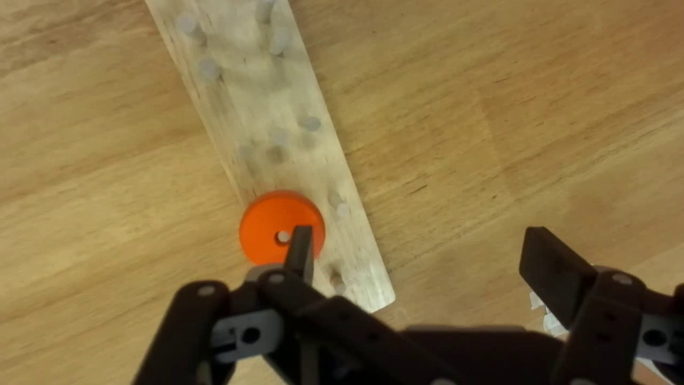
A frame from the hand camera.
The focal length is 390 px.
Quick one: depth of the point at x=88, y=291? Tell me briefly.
Looks like 18.5 cm.

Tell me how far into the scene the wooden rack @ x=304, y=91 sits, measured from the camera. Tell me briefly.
It's about 17.7 cm away.

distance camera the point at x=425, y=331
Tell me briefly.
Depth: 9.6 cm.

